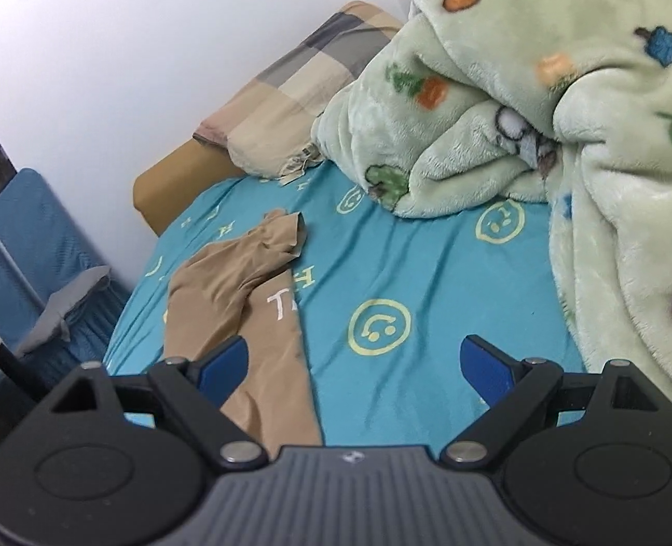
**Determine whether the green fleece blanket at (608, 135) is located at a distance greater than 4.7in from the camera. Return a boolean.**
True

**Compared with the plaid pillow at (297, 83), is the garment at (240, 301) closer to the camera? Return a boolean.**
True

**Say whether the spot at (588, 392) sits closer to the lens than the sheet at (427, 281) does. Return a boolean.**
True

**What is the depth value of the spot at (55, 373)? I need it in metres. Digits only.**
1.008

